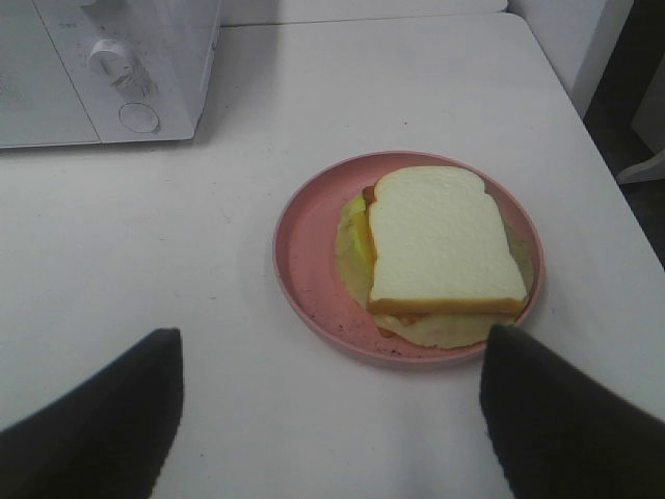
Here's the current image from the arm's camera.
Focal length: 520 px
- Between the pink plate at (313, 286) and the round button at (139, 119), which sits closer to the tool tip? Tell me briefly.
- Should be the pink plate.
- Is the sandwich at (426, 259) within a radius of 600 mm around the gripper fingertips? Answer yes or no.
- Yes
